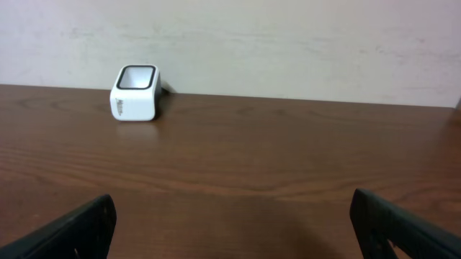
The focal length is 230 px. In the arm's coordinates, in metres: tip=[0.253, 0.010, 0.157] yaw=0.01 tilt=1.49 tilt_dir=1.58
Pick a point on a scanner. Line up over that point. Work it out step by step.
Scanner: at (135, 93)
Spot straight below the gripper: below the image
Error right in the image ≈ -0.182 m
Error up in the image ≈ 0.360 m
Image right, in the arm's axes = (cos(yaw), sin(yaw)) = (cos(0.01), sin(0.01)) = (1.000, 0.010)
Image up, in the arm's axes = (-sin(yaw), cos(yaw)) = (-0.010, 1.000)
Move = error right · image right + error up · image up = -0.182 · (1.000, 0.010) + 0.360 · (-0.010, 1.000) = (-0.186, 0.358) m
New position = tip + move = (0.253, 0.010) + (-0.186, 0.358) = (0.067, 0.368) m
Length of the move = √((-0.186)² + 0.358²) = 0.403 m
Lined up to begin with (within 0.02 m)? 0.403 ≥ 0.02, so no
